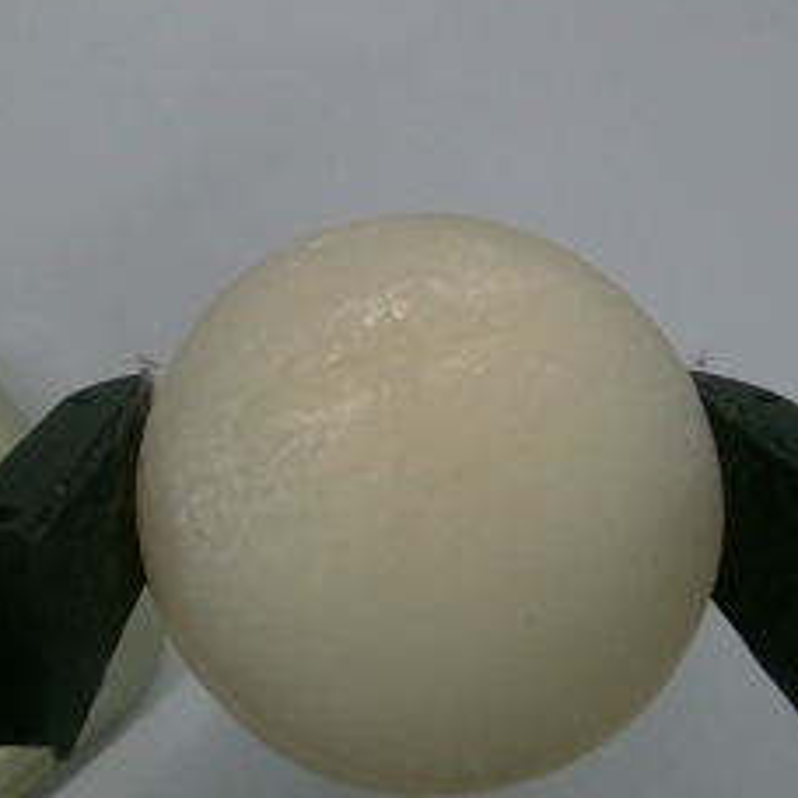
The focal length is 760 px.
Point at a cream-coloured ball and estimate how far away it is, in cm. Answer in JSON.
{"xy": [432, 491], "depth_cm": 7.2}
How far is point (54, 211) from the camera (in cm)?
25.7
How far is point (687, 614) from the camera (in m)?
0.078
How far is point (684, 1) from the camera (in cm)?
28.3
